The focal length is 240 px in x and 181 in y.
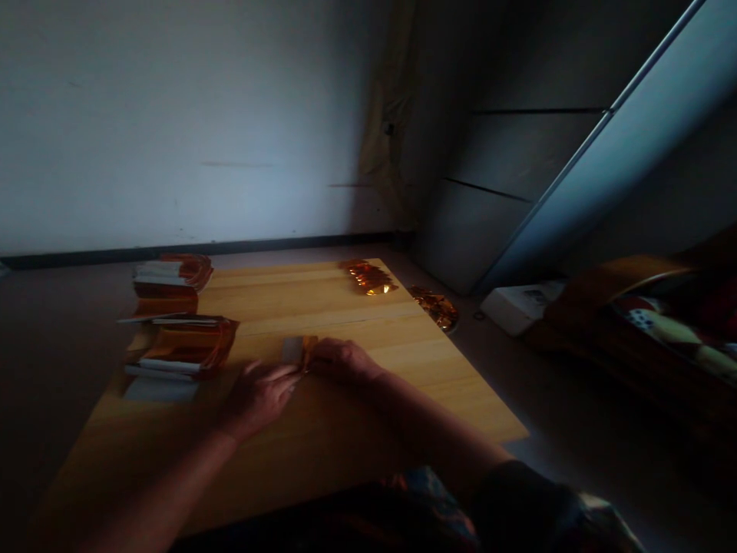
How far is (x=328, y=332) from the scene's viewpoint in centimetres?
49.4

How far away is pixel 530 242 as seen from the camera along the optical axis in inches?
45.89

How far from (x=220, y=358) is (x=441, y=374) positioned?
39.1 cm

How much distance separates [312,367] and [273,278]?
1.115ft

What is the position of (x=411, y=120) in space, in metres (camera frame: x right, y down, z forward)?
(0.218, -1.073, 1.268)

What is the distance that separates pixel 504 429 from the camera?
1.265 ft

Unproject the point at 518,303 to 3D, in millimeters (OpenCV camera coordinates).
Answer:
(698, 167, 1241)

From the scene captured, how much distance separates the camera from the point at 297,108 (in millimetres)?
1164

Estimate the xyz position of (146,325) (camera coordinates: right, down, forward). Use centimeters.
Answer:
(-44.4, 13.1, 43.7)

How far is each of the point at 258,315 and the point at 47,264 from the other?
1982 mm

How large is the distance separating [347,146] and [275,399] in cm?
157.1

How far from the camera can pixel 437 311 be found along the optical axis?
1.176m

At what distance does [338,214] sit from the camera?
163.8 centimetres

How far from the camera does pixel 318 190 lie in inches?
58.91

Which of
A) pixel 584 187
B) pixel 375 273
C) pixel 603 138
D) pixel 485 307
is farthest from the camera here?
pixel 485 307

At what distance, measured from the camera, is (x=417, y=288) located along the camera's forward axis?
1.351 meters

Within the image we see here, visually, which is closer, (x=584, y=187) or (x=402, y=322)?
(x=402, y=322)

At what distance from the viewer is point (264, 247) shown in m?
1.745

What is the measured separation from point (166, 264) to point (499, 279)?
141.4 centimetres

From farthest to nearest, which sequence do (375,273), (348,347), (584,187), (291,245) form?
(291,245) > (584,187) > (375,273) > (348,347)

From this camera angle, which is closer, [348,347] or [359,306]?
[348,347]

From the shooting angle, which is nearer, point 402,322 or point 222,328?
point 222,328

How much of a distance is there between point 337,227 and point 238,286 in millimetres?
1263
